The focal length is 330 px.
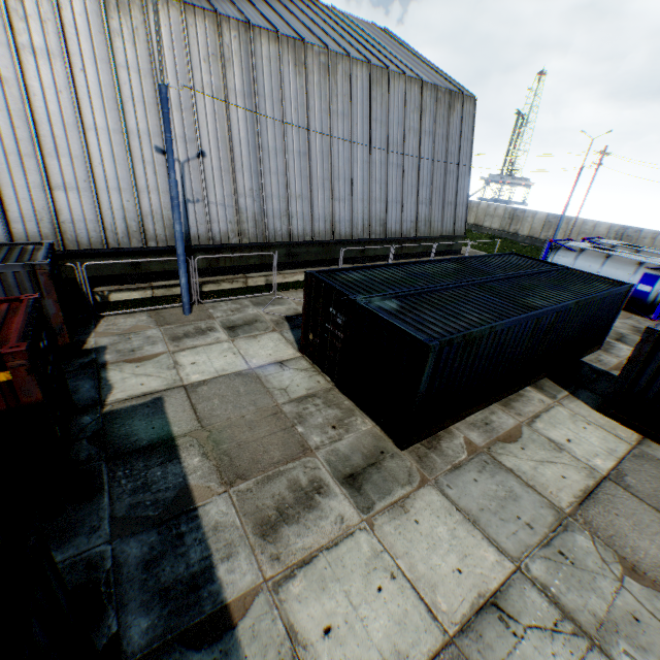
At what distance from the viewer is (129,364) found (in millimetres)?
10203

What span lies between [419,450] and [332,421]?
2.31 m

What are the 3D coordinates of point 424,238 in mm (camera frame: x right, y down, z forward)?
(6974, -6746, 24391)

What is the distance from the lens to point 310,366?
11.1m

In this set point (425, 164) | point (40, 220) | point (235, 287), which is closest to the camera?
point (40, 220)

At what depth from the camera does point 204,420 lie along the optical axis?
331 inches

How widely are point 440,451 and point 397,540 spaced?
2.75 meters

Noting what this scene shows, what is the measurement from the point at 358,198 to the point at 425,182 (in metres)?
6.16

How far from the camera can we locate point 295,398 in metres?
9.52

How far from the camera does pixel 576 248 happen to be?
21.4 m

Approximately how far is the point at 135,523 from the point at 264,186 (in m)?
15.5

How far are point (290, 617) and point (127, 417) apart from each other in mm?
5944

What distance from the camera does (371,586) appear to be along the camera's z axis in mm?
5445

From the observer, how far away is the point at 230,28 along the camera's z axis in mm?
14711

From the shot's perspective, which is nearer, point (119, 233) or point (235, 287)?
point (119, 233)

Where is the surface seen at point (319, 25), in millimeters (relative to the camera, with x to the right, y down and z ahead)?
(-674, -18959, 20531)

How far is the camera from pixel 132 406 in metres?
8.59

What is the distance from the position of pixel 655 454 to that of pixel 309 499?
9465 mm

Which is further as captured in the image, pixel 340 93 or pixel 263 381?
pixel 340 93

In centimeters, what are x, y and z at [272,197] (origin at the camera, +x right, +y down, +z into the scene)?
(-302, -698, 1739)

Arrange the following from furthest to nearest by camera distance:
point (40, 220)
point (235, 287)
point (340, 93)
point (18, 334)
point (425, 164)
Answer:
1. point (425, 164)
2. point (340, 93)
3. point (235, 287)
4. point (40, 220)
5. point (18, 334)

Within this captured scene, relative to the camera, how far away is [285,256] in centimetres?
1866

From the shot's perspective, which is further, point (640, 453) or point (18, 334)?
point (640, 453)
